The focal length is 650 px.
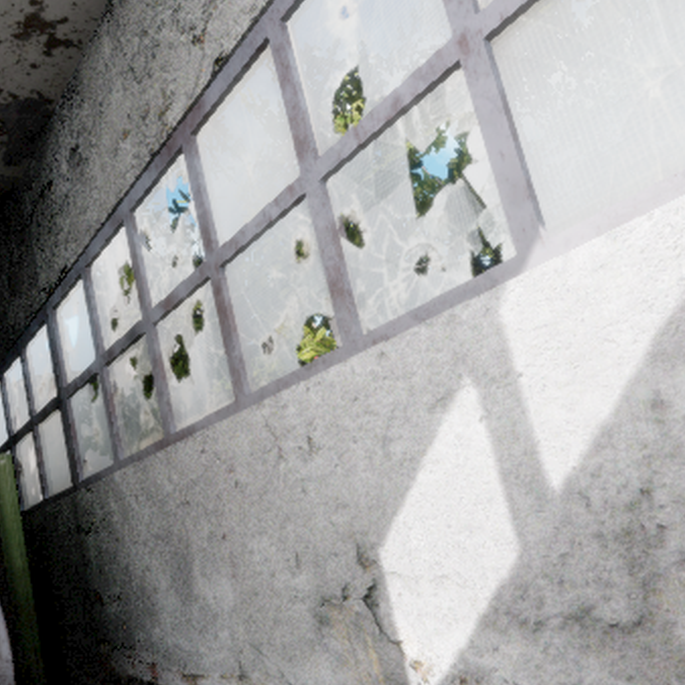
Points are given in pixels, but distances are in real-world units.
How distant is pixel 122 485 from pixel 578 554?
16.5 ft

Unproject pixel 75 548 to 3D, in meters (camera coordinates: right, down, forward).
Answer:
(-3.35, 2.60, 7.72)

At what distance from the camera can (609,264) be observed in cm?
284

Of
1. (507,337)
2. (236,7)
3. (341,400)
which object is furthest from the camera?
(236,7)

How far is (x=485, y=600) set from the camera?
3.27 m

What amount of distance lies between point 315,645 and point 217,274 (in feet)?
9.47

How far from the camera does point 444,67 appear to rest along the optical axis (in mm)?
3529

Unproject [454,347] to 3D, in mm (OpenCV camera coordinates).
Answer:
(573, 46, 3419)

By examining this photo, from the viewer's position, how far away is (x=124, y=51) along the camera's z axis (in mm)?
6246

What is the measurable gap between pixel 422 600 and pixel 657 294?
2029 mm

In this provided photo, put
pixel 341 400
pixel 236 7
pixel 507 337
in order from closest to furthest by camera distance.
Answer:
pixel 507 337
pixel 341 400
pixel 236 7

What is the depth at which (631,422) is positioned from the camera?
9.03 ft

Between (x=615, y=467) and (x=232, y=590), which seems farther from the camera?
(x=232, y=590)

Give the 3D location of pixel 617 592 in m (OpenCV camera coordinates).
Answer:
(1.18, 1.09, 2.78)

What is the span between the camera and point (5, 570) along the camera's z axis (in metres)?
5.60

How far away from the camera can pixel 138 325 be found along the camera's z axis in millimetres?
6285

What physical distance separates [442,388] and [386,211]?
5.47m

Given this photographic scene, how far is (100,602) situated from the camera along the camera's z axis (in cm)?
718

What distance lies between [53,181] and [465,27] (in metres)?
5.99

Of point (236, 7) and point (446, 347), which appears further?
point (236, 7)

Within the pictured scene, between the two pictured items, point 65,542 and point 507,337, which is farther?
point 65,542

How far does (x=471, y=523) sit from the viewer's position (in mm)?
3335

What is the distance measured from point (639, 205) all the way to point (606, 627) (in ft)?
5.89
